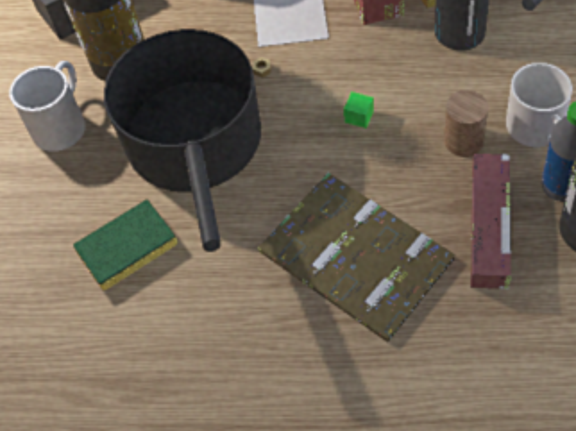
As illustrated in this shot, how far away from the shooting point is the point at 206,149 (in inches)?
51.63

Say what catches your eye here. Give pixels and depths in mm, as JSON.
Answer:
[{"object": "tile", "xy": [290, 16], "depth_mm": 1537}, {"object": "book", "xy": [356, 256], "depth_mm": 1303}]

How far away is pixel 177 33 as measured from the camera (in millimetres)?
1396

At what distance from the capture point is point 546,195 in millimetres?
1333

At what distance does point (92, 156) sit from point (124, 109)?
79 mm

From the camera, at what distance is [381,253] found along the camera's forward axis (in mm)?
1302

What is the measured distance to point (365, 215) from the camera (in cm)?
133.3

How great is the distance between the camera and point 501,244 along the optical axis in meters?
1.261

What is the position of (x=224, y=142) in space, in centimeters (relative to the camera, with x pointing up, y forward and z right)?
(9.7, 132.0, -8.3)

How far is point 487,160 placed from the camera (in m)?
1.327

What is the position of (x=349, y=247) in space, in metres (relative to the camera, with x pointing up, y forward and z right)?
(-0.042, 1.311, 0.081)

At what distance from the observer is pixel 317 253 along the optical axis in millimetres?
1312
